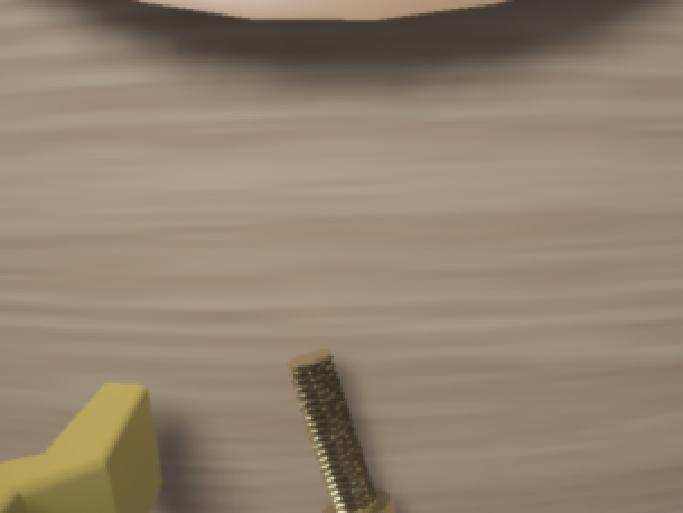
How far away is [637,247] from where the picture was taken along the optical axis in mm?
117

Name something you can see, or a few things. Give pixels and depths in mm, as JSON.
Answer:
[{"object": "bolt", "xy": [341, 458], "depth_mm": 112}]

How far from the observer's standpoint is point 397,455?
0.399 ft

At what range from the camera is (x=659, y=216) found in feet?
0.381

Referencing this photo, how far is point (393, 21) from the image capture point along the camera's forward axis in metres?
0.115

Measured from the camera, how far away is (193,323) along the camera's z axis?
0.121m

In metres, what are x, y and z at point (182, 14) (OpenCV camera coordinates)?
(-0.028, -0.042, 0.116)

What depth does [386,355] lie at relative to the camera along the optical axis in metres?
0.120

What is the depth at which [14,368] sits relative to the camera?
0.123 metres

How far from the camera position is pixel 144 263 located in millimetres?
120
